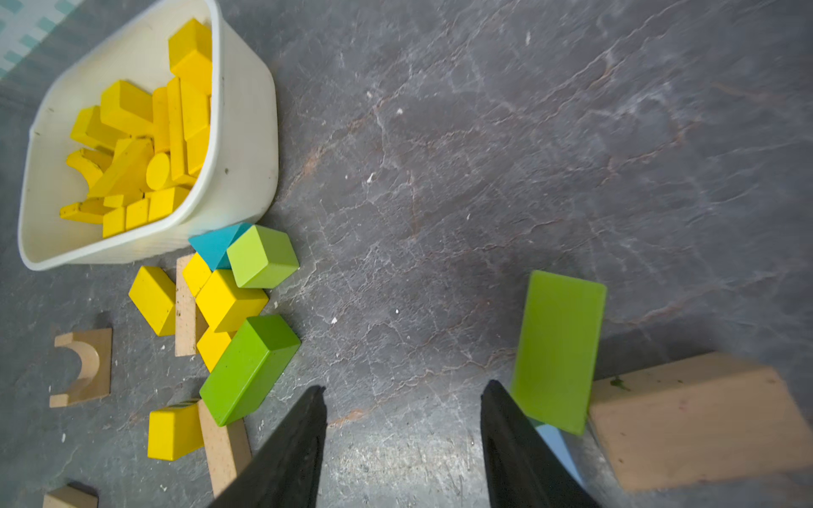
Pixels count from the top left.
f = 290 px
**Question:** Using the camera's axis convention (x forward, y left, z up), give the vector in cm that goes from the gripper's fingertips to the tan arch.
**Answer:** (18.3, 30.6, -6.2)

